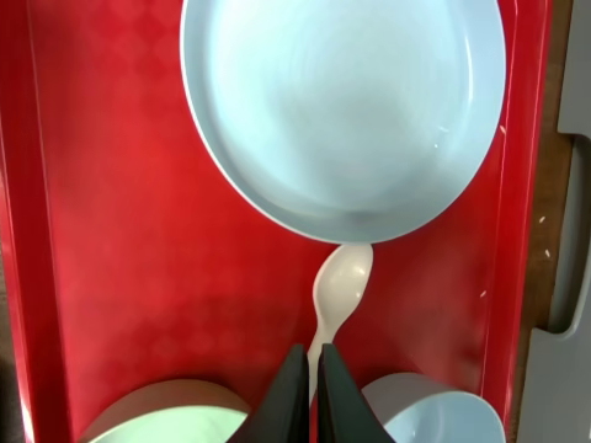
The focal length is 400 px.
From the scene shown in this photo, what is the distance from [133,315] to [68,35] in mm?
134

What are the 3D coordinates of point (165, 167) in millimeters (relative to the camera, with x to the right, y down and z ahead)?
(-64, -26, 201)

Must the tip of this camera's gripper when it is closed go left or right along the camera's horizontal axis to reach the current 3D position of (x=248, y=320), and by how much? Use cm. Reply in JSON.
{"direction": "left", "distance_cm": 3.1}

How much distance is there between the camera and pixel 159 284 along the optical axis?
20.8 cm

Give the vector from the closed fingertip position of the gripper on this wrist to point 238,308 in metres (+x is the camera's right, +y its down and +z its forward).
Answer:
(-0.036, 0.014, 0.128)

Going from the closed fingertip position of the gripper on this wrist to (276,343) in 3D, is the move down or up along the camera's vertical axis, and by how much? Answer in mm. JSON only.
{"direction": "down", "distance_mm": 38}

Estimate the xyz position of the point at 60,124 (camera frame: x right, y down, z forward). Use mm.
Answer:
(-105, -43, 184)

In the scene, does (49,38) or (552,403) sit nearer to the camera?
(49,38)

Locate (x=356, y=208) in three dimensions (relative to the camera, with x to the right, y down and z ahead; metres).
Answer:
(0.036, -0.008, 0.232)

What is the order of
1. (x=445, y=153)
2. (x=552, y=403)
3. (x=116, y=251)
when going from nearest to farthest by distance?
(x=116, y=251), (x=445, y=153), (x=552, y=403)

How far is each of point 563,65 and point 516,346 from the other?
8.06 inches

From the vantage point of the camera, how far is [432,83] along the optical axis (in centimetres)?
23.7

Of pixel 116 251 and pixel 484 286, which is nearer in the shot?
pixel 116 251

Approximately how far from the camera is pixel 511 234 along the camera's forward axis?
27.2 centimetres

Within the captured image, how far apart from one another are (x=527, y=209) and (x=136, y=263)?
0.814ft

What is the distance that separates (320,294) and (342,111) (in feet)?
0.34

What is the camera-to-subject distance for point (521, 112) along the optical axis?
0.847 feet

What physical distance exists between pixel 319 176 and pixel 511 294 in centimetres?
16.9

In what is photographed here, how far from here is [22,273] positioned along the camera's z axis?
6.96 inches

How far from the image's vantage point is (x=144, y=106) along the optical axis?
0.19m

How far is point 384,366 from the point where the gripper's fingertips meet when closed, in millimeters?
185

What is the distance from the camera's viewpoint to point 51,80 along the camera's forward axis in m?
0.18

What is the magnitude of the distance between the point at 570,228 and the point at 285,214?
23.1 centimetres

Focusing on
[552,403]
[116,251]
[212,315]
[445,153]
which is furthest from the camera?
[552,403]

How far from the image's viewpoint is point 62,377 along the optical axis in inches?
7.85

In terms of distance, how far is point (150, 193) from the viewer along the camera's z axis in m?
0.20

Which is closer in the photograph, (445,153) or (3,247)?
(3,247)
